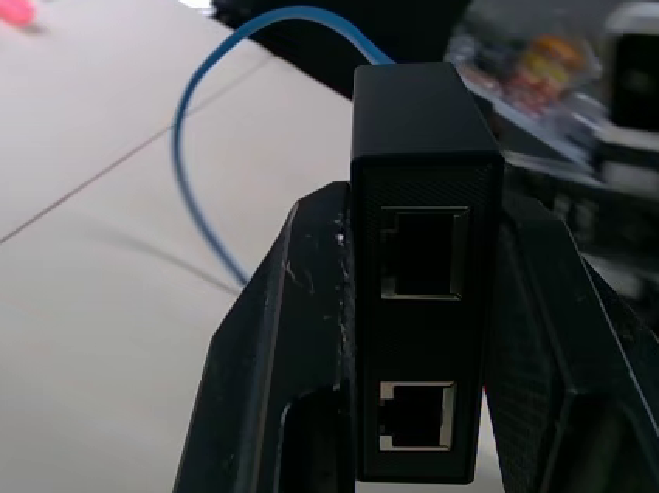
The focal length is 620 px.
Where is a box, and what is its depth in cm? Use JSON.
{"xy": [419, 320], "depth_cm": 8.4}
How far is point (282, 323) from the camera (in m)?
0.06
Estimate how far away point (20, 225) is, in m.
0.31
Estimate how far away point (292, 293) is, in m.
0.07
